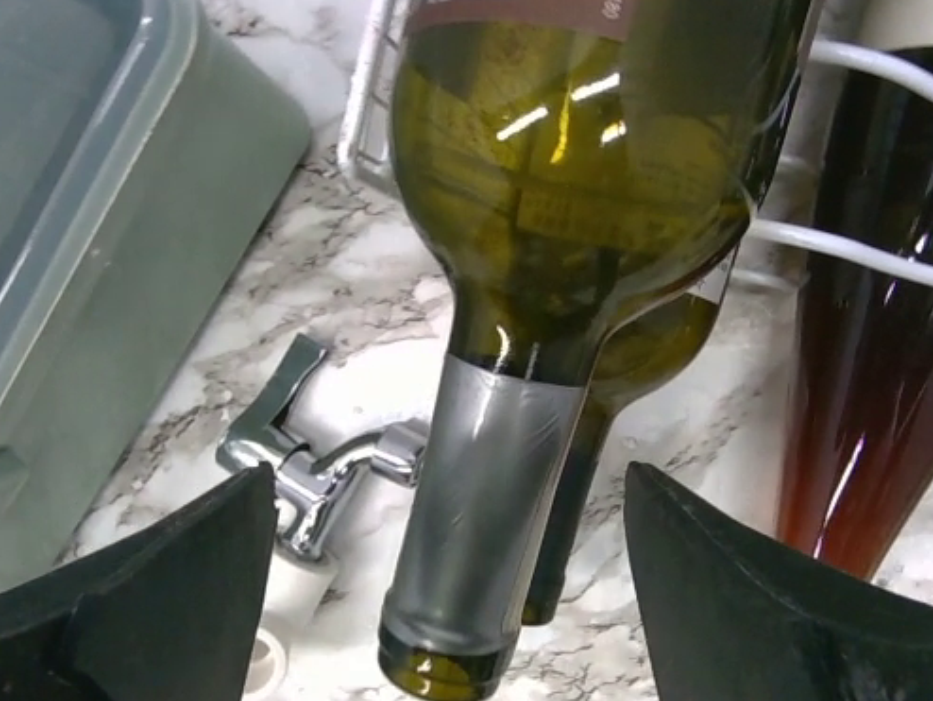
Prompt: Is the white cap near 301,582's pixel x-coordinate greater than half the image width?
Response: No.

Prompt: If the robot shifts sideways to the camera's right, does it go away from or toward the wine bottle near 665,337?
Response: Toward.

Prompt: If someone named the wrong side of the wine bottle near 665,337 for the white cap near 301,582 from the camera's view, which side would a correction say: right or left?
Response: Left.

